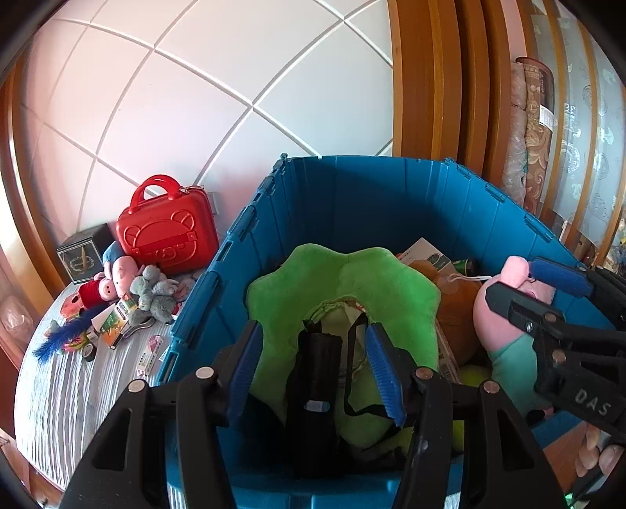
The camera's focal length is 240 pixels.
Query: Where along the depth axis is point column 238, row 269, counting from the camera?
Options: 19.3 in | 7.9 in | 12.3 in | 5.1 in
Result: 7.9 in
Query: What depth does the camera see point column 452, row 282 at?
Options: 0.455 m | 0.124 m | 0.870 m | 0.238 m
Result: 0.238 m
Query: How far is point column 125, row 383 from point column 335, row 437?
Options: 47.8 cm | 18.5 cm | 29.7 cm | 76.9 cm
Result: 47.8 cm
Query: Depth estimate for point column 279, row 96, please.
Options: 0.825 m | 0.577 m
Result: 0.577 m
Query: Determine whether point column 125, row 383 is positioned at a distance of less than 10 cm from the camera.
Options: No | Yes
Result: No
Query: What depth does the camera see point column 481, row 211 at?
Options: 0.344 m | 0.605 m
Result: 0.344 m
